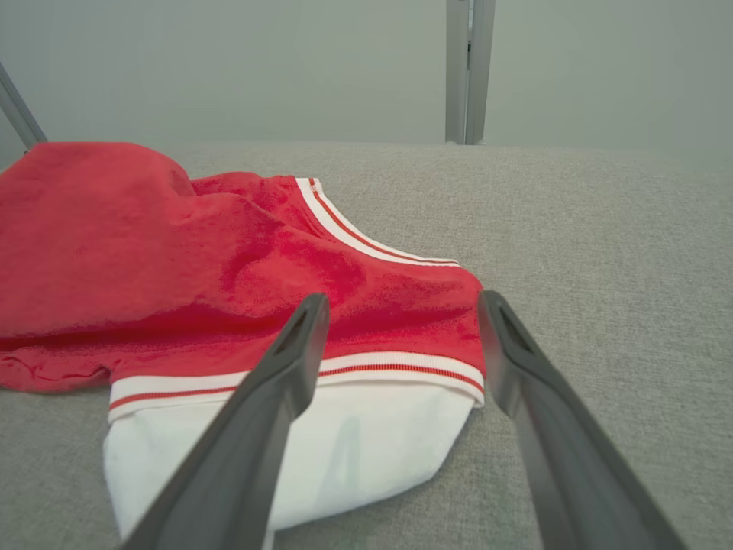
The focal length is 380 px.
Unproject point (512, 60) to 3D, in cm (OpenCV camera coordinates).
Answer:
(24.2, -35.5, 60.2)

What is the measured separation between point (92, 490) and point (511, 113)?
0.730m

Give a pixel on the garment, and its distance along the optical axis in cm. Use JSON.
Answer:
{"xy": [152, 268], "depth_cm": 18.2}

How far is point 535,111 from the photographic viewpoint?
644 millimetres

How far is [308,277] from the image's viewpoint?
0.615 feet

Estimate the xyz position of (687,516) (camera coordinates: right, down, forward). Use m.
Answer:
(0.115, 0.087, 0.123)

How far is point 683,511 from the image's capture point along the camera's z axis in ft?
0.409

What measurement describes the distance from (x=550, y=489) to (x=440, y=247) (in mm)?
188

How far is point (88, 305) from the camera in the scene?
7.10 inches

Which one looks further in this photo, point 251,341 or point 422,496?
point 251,341

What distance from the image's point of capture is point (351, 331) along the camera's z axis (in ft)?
0.578

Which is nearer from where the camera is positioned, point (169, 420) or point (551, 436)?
point (551, 436)

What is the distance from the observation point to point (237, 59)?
27.29 inches

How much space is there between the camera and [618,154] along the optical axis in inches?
12.84

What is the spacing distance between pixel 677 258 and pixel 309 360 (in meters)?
0.239

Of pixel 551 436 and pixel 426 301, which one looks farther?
pixel 426 301

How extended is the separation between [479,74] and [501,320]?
2.164 feet

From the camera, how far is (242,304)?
18.1 cm
